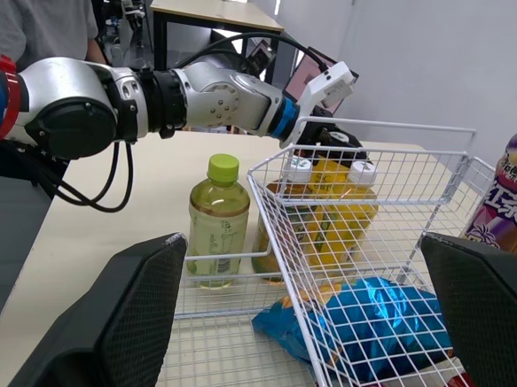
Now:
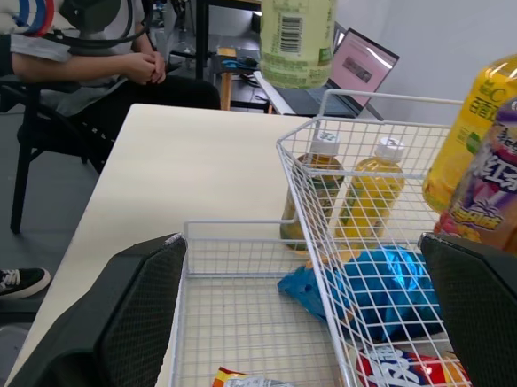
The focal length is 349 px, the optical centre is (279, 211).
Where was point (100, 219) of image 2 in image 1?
[49, 257]
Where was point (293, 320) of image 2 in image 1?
[271, 361]
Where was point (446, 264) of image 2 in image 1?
on the gripper
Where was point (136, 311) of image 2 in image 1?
on the gripper
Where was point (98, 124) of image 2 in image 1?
[48, 147]
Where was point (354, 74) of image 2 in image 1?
hidden
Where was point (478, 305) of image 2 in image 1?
on the gripper
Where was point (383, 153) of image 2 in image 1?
[359, 180]
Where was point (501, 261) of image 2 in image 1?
on the gripper
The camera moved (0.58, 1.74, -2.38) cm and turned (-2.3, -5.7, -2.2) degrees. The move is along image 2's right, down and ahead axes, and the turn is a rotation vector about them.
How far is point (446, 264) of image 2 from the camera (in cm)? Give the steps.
Match in image 1: it moves with the camera, so can't triangulate
Estimated depth ~ 9.0 cm
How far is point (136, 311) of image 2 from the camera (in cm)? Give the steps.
Match in image 1: it moves with the camera, so can't triangulate
Estimated depth ~ 6.8 cm
